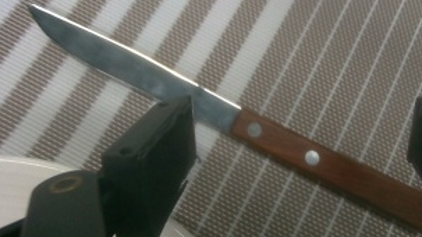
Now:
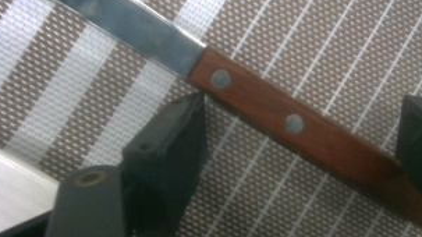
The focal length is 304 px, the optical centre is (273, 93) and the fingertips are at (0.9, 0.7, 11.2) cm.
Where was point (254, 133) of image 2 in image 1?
[281, 171]
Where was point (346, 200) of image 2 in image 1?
[359, 222]
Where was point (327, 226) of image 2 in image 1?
out of view
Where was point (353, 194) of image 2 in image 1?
[364, 217]
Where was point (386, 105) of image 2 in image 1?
[381, 141]
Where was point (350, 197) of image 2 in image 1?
[362, 219]
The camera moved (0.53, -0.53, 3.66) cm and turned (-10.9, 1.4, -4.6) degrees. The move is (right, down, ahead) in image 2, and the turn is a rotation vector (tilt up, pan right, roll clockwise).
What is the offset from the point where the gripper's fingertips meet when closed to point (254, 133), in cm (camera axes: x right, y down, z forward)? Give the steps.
Same point in image 1: (281, 171)
Lens distortion: small
Corrected for the turn = (281, 171) rotated by (10.9, -1.4, 4.6) degrees = (270, 112)
Disparity in y = 112 − 133 = -21 px
Pixels from centre = 112 − 93 = 19 px
Depth = (focal length × move down − pixels from centre × move ahead) / disparity = (304 × (-0.53) − 19 × 3.66) / (-21) = (-161.12 − 69.54) / (-21) = -230.66 / (-21) = 11.0 cm
Right of the camera = (x − centre x) × depth / focal length = (254 − 273) × 11.0 / 304 = -0.7 cm
Down from the camera = (y − centre y) × depth / focal length = (133 − 93) × 11.0 / 304 = 1.4 cm
From the fingertips = (right, down, depth) − fingertips = (-0.7, 1.4, 11.0) − (0.9, 0.7, 11.2) = (-1.6, 0.7, -0.2) cm
Would closing now pinch that exact spot? yes
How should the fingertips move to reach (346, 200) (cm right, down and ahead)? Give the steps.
Same point in image 1: (359, 222)
Lens distortion: small
Corrected for the turn = (359, 222) rotated by (10.9, -1.4, 4.6) degrees = (338, 163)
Disparity in y = 163 − 200 = -37 px
Pixels from centre = 163 − 93 = 70 px
Depth = (focal length × move down − pixels from centre × move ahead) / disparity = (304 × (-0.53) − 70 × 3.66) / (-37) = (-161.12 − 256.2) / (-37) = -417.32 / (-37) = 11.3 cm
Right of the camera = (x − centre x) × depth / focal length = (346 − 273) × 11.3 / 304 = 2.7 cm
Down from the camera = (y − centre y) × depth / focal length = (200 − 93) × 11.3 / 304 = 4.0 cm
From the fingertips = (right, down, depth) − fingertips = (2.7, 4.0, 11.3) − (0.9, 0.7, 11.2) = (1.8, 3.3, 0.1) cm
Would closing now pinch that exact spot? no
